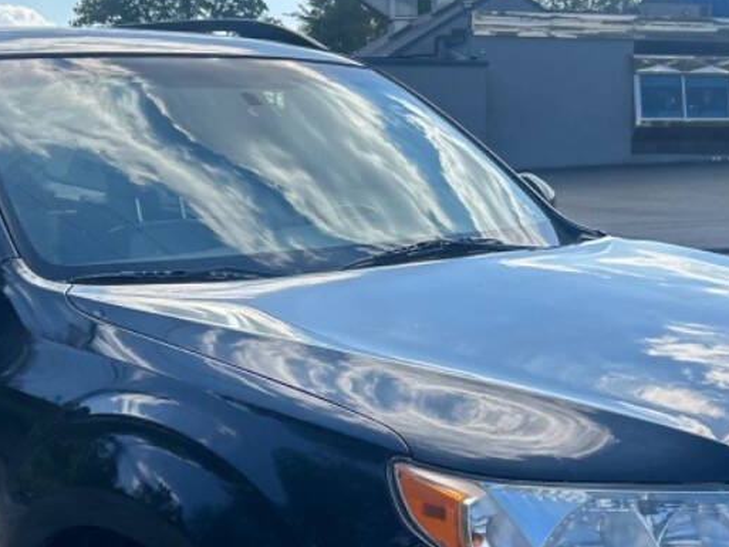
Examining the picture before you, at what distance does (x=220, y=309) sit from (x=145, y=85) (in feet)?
3.74

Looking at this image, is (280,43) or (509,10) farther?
(509,10)

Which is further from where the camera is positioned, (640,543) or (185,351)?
(185,351)

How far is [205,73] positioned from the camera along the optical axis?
13.8ft

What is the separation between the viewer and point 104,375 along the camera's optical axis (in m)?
2.95

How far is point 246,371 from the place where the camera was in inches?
108

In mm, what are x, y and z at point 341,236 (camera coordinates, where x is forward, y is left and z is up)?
(3776, 56, 88)

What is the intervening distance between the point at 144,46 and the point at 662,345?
195 centimetres

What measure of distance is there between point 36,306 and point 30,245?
9.1 inches

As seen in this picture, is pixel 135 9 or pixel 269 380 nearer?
pixel 269 380

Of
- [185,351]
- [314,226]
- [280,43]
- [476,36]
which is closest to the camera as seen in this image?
[185,351]

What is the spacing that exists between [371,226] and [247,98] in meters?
0.56

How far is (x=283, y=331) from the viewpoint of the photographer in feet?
9.54

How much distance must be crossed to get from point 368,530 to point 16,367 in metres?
1.09

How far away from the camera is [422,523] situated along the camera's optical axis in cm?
236

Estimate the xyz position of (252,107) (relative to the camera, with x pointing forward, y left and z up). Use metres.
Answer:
(4.14, 0.30, 0.44)

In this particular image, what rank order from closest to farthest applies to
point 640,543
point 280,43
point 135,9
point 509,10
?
point 640,543 → point 280,43 → point 509,10 → point 135,9

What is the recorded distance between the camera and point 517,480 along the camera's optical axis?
93.5 inches

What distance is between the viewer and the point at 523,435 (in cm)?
245

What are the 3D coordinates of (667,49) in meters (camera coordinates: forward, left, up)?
(46.97, -9.10, 6.71)

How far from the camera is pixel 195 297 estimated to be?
3.19 metres

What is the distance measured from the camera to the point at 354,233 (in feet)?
12.5

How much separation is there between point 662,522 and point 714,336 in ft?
2.39
